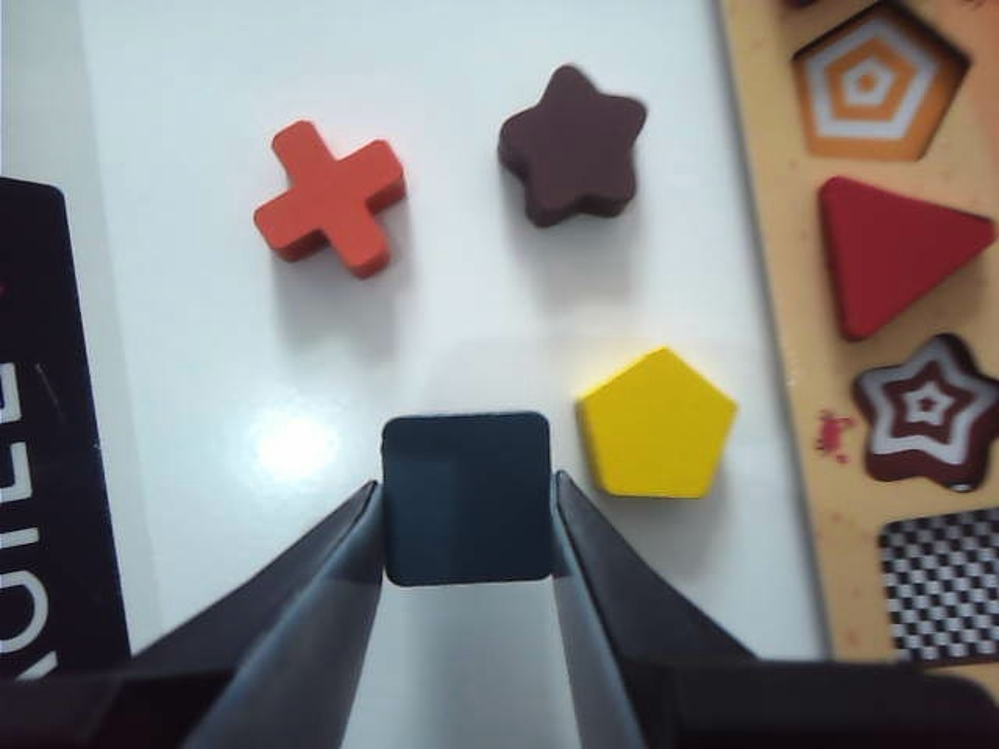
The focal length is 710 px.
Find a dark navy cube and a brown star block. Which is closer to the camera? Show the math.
Dark navy cube: pixel (464, 496), depth ~ 13.2 cm
Brown star block: pixel (575, 144), depth ~ 15.9 cm
Depths: 13.2 < 15.9
Answer: dark navy cube
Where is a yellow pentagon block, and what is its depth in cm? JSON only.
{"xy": [656, 425], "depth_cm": 15.8}
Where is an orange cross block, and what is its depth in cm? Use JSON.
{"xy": [331, 197], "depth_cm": 15.4}
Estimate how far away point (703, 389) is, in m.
0.159
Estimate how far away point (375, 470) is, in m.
0.167
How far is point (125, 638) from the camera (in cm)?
20.1
